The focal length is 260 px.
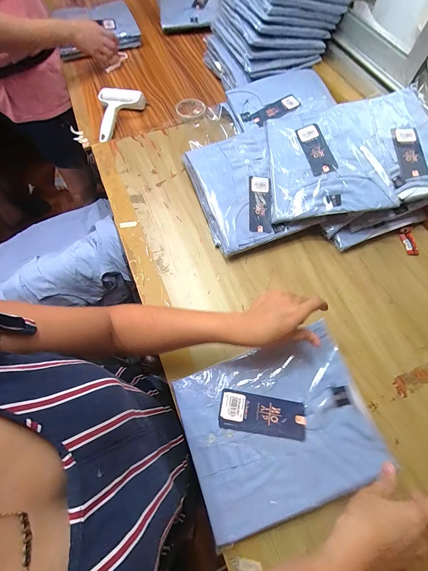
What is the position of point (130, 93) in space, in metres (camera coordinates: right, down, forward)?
(-0.225, -0.515, 0.687)

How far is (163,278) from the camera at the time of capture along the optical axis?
0.495m

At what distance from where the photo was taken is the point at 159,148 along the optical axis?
2.035 ft

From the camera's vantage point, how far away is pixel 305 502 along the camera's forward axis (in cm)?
32.5

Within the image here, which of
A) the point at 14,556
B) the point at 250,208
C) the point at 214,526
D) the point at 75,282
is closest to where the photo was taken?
the point at 14,556

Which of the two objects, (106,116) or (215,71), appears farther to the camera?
(215,71)

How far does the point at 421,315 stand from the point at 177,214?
51.8cm

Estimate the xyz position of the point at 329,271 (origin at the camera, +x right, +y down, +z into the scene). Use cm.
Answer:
(22.7, -2.7, 50.2)

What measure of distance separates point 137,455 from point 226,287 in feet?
0.991

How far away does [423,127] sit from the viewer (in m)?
0.517

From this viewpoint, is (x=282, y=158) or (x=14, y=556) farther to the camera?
(x=282, y=158)

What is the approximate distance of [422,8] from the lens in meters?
0.501

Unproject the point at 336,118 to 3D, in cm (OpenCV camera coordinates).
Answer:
(25.3, -34.4, 52.6)

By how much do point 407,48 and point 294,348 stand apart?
67.6 cm

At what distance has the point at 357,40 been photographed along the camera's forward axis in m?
0.622

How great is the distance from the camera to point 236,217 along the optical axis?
502 mm

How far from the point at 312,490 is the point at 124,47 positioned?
1236 millimetres

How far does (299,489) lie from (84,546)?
0.270 metres

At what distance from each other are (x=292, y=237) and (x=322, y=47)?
0.557m

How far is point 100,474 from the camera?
0.646 feet

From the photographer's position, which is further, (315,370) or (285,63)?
(285,63)

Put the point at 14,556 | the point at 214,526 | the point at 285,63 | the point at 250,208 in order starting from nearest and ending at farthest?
the point at 14,556 < the point at 214,526 < the point at 250,208 < the point at 285,63

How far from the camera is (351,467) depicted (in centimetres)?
33.7
